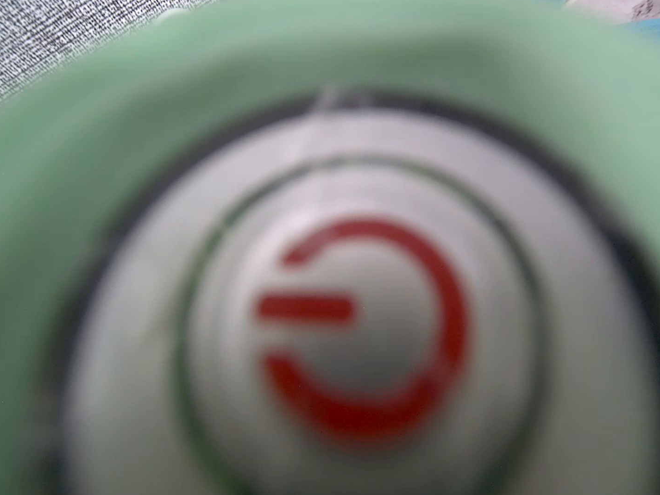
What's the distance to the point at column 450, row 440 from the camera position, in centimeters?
8.3 cm

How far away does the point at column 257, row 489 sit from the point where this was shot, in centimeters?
7.1 cm

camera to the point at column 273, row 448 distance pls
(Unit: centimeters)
8.2 cm

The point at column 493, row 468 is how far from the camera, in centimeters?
5.5 cm

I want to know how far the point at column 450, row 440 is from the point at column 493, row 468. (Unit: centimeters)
3.0 cm

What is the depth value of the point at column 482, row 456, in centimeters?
5.5 cm

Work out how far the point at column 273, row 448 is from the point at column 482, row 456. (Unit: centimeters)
5.3 cm

